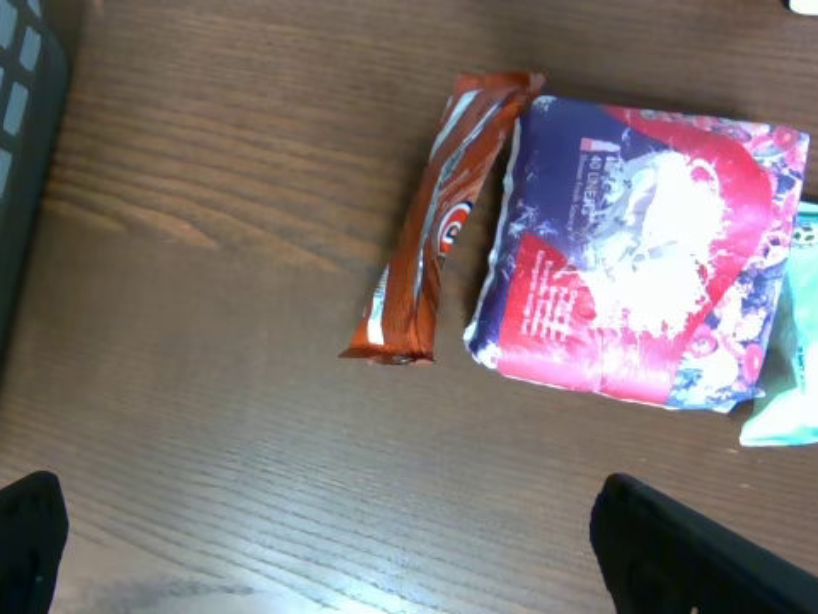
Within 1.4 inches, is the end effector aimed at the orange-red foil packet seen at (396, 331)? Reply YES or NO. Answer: NO
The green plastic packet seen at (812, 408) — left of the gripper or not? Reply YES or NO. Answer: NO
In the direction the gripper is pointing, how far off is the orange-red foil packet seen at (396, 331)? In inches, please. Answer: The forward distance from the fingertips along the gripper's pointing direction to the orange-red foil packet seen at (396, 331) is 6.5 inches.
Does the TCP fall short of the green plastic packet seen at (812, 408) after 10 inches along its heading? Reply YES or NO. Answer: NO
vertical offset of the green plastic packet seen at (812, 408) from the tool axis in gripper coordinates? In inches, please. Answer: The up/down offset of the green plastic packet seen at (812, 408) from the tool axis, in the gripper frame, is 3.0 inches down.
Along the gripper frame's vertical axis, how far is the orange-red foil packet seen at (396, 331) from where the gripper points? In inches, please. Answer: The up/down offset of the orange-red foil packet seen at (396, 331) from the tool axis, in the end effector's frame, is 2.2 inches down.
